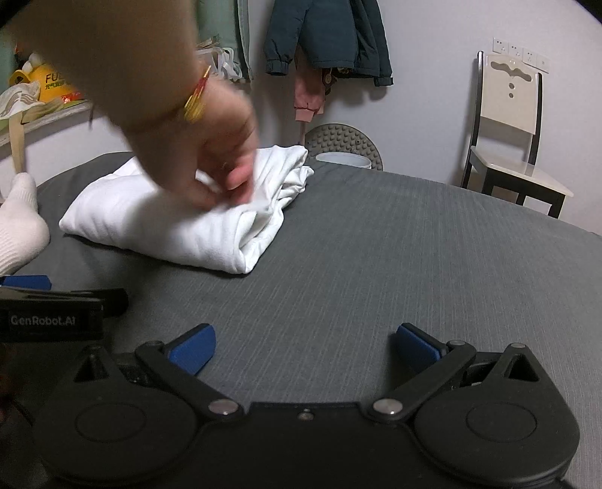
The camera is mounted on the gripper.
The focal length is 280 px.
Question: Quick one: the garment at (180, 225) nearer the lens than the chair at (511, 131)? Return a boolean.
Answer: true

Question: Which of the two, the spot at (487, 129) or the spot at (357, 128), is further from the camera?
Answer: The spot at (357, 128) is further away.

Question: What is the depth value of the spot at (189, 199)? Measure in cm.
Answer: Somewhere near 17.0 cm.

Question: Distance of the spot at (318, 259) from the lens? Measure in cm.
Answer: Its depth is about 19.7 cm.

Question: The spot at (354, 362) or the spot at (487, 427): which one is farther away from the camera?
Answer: The spot at (354, 362) is further away.

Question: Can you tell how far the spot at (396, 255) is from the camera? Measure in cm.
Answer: Close to 20.1 cm.

